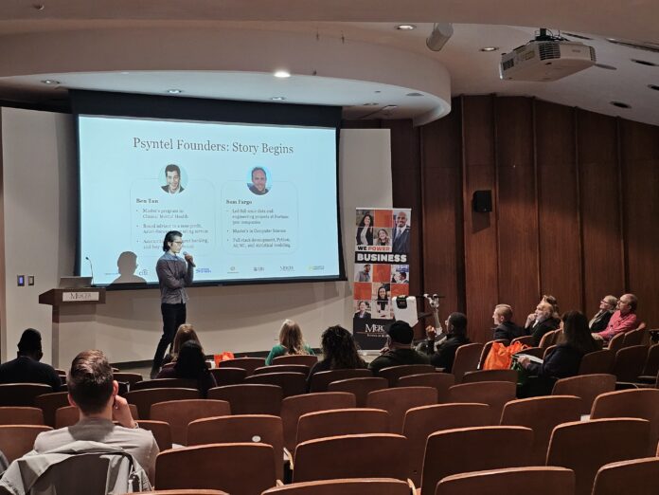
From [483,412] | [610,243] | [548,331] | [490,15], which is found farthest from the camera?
[610,243]

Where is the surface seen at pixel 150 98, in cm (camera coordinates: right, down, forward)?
(-228, -190, 987)

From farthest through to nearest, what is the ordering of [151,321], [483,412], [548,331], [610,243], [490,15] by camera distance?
[610,243], [151,321], [548,331], [490,15], [483,412]

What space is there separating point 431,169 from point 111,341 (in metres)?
5.64

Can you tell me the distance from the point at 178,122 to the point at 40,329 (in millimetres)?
3102

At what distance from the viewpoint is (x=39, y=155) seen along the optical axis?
944 cm

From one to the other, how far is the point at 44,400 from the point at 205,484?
209 cm

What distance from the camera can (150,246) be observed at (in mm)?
9836

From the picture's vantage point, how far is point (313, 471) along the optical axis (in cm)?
296

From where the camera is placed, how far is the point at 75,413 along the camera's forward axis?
396 centimetres

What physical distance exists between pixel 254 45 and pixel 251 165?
2083mm

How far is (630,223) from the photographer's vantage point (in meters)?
12.4

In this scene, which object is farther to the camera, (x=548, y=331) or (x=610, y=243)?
(x=610, y=243)

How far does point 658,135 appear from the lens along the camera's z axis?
40.1ft

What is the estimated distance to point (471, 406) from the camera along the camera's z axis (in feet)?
12.2

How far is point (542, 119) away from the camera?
12.5 m

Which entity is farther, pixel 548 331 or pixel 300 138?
pixel 300 138

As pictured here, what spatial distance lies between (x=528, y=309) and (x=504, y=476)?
10433 mm

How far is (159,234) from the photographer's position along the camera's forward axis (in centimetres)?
991

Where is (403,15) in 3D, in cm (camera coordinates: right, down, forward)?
(54, -167, 560)

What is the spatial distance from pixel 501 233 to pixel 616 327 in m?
3.73

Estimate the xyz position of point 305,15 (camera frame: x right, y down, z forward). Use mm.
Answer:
(-173, -1663, 5566)

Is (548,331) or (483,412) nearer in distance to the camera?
(483,412)
